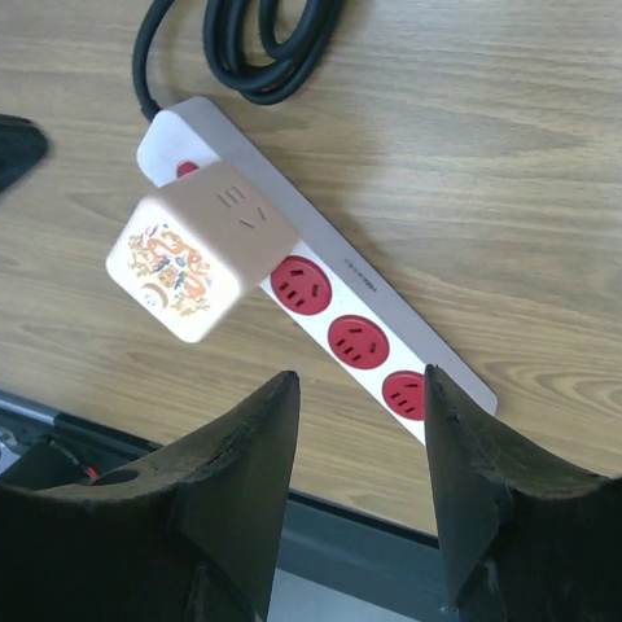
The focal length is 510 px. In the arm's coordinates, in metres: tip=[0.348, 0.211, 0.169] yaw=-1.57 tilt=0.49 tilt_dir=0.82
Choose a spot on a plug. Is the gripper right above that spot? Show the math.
Plug: pixel (204, 239)
Where the gripper would land: (464, 221)
Error right in the picture ≈ -0.086 m
Error up in the picture ≈ 0.014 m (measured parallel to the ground, though from here the point appears below the landing spot)
Picture right, in the arm's axes = (cos(yaw), sin(yaw)) = (cos(-1.57), sin(-1.57)) = (0.001, -1.000)
Picture up, in the arm's axes = (-sin(yaw), cos(yaw)) = (1.000, 0.001)
Move = error right × picture right + error up × picture up = -0.086 × (0.001, -1.000) + 0.014 × (1.000, 0.001) = (0.014, 0.086) m
Goal = tip + move = (0.348, 0.211) + (0.014, 0.086) = (0.362, 0.297) m
Distance to move = √(0.014² + 0.086²) = 0.087 m
Lined up (within 0.02 m)? 0.087 ≥ 0.02, so no
